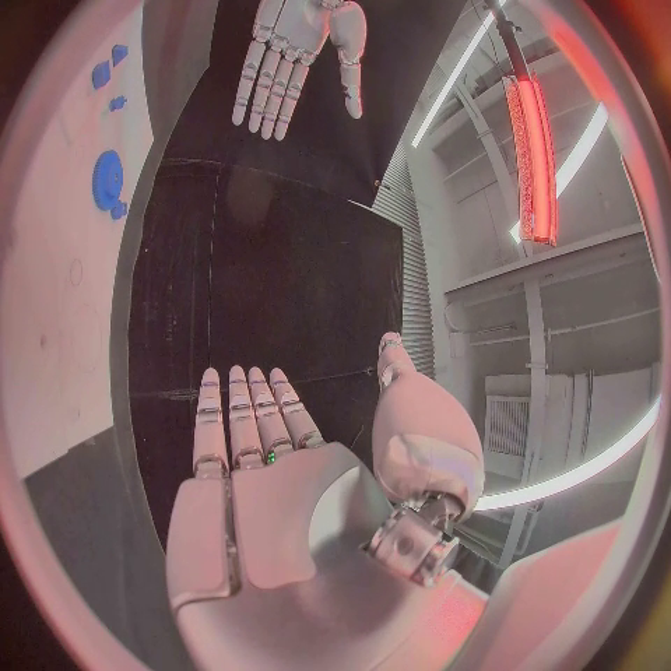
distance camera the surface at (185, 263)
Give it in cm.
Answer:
The distance between the lens and the surface at (185, 263) is 56.8 centimetres.
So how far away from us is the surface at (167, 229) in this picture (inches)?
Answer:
The distance from the camera to the surface at (167, 229) is 20.6 inches.
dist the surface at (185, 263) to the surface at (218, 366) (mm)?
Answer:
The distance of the surface at (185, 263) from the surface at (218, 366) is about 341 millimetres.
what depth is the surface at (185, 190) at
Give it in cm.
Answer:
The estimated depth of the surface at (185, 190) from the camera is 54.6 centimetres.
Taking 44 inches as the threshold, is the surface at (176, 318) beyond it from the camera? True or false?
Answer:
false
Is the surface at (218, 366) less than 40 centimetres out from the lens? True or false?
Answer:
false
